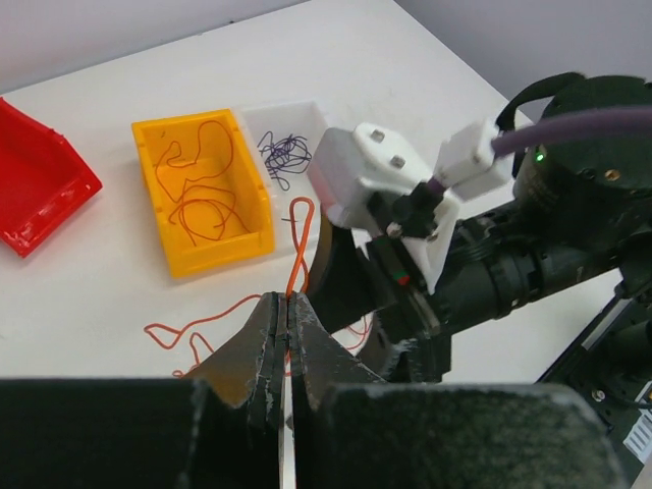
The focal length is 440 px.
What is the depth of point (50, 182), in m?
0.532
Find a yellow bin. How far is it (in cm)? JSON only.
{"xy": [202, 177], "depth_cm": 54.8}
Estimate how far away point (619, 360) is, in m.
0.538
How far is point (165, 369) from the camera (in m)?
0.457
